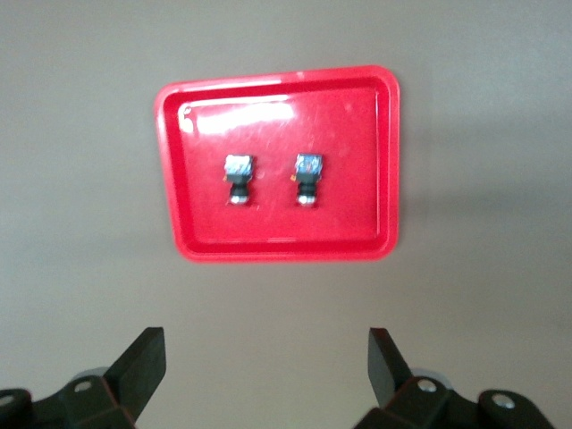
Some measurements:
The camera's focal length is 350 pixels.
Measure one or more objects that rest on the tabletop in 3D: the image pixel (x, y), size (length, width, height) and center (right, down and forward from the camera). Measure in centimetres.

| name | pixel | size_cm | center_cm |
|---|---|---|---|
| red plastic tray | [349, 116] | [33.0, 26.0, 2.9] | [-1.2, -6.1, 50.1] |

